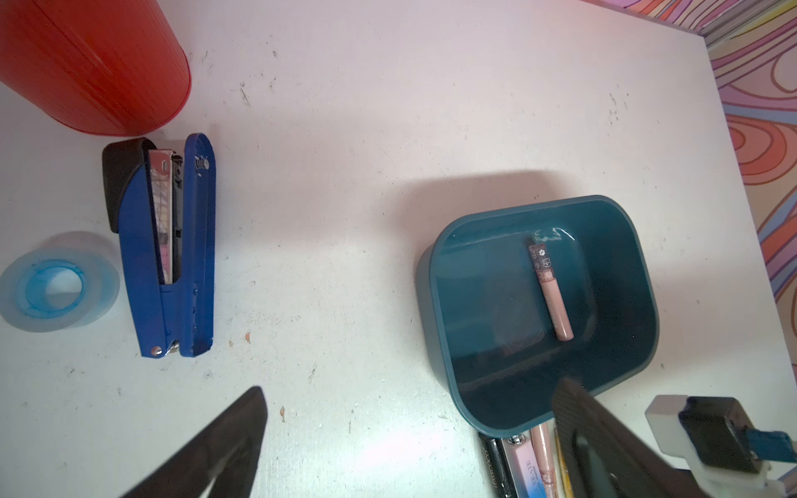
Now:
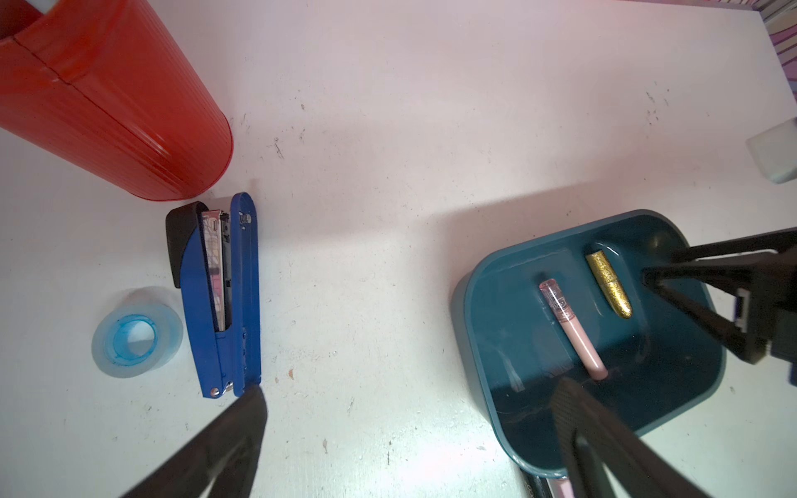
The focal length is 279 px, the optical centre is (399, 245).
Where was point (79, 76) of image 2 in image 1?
out of view
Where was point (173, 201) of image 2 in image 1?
[113, 136]
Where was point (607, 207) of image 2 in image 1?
[569, 195]
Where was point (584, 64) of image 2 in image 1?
[557, 58]
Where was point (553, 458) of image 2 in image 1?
[507, 420]
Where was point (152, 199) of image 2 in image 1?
[86, 131]
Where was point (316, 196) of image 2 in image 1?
[285, 151]
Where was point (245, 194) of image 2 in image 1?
[203, 137]
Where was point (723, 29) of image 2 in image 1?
[675, 47]
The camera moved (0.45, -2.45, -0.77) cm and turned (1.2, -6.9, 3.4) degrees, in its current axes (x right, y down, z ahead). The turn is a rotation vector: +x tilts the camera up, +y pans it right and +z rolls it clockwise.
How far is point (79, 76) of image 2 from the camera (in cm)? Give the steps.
Same point in image 1: out of view, so can't triangulate
Estimated depth ≈ 13.2 cm
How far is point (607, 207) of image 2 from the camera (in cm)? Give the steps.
Same point in image 1: (569, 195)
Lens distortion: small
Without the rotation = (569, 195) rotated by (-1.2, 6.9, -3.4) degrees = (615, 185)
Shift in y = 185 - 207 = -22 px
Pixels from centre = 185 - 245 = -60 px
Depth = (focal length * move down - pixels from centre * move ahead) / shift = (279 * (-2.45) - (-60) * (-0.77)) / (-22) = (-683.55 - 46.2) / (-22) = -729.75 / (-22) = 33.2 cm
